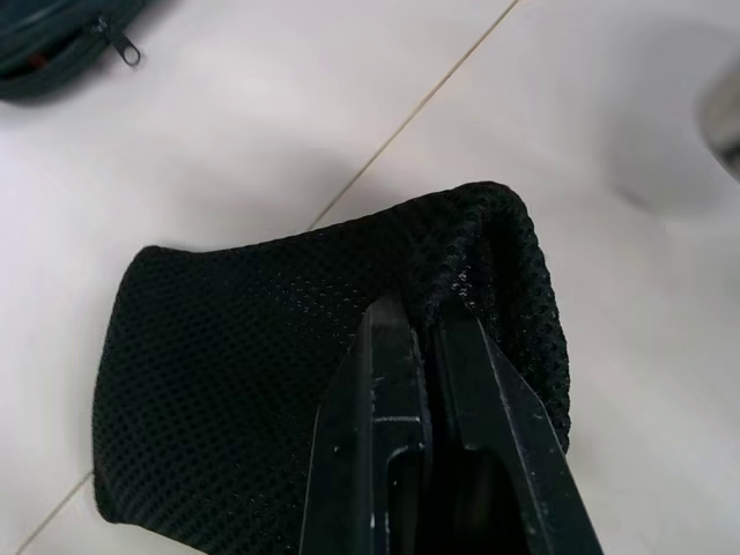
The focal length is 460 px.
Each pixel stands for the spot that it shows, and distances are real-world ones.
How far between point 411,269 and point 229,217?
0.131m

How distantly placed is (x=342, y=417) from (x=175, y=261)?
133mm

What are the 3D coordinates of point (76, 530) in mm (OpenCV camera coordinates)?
(-105, 89, 159)

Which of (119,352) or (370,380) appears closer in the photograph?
(370,380)

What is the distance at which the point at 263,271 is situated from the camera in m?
0.148

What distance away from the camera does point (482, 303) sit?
3.66 inches

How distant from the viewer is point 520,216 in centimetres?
9.7

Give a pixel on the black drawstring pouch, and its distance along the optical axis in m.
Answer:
(266, 382), 0.134 m

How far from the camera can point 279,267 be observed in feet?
0.473

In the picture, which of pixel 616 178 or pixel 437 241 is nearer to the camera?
pixel 437 241

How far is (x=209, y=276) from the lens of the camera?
16.1 cm

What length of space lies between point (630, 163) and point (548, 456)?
0.156 metres

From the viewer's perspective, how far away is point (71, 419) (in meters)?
0.175

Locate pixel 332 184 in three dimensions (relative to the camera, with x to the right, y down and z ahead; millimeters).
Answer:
(-17, -40, 195)

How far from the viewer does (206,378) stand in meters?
0.144

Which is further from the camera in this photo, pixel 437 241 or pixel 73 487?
pixel 73 487

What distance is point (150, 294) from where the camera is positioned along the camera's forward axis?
16.6cm

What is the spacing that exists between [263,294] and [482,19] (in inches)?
6.73
